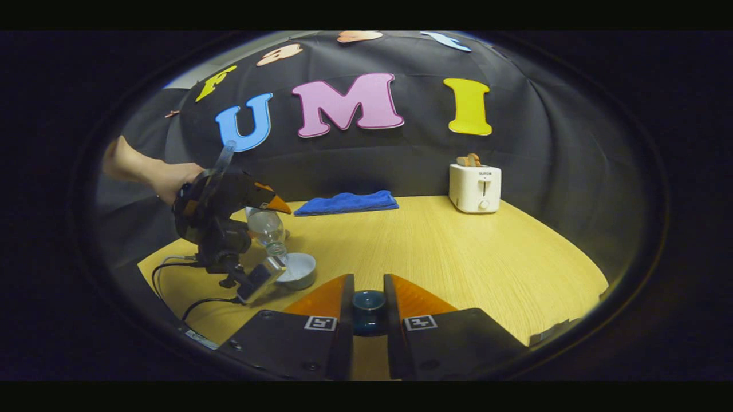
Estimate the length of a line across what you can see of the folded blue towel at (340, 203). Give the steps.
Real size: about 36.1 cm
Edge pixels: (301, 206), (395, 199)
Apparent size = sqrt((395 - 301)^2 + (206 - 199)^2) = 94 px
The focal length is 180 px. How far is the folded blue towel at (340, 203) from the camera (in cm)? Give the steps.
Distance from the camera = focal length * real size / apparent size = 180 * 36.1 / 94 = 69.1 cm
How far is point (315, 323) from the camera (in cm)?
6.5
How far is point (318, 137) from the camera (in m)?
0.613
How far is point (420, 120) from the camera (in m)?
0.552
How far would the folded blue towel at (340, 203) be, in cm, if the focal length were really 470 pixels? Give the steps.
Distance from the camera = focal length * real size / apparent size = 470 * 36.1 / 94 = 180.5 cm
